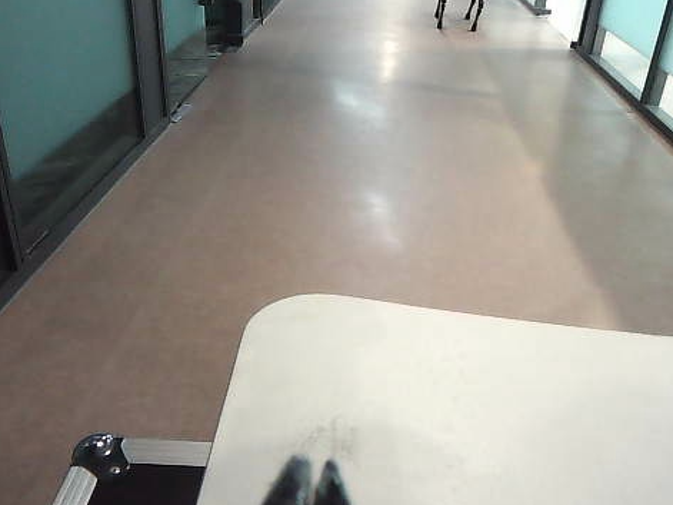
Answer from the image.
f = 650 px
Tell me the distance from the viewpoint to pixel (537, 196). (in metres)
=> 2.180 m
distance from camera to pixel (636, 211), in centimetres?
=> 213.4 cm
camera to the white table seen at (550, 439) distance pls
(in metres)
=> 0.318 m
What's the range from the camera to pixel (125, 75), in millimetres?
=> 2091 mm
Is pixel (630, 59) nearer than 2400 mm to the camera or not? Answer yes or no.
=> no
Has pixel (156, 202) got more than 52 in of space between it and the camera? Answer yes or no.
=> yes
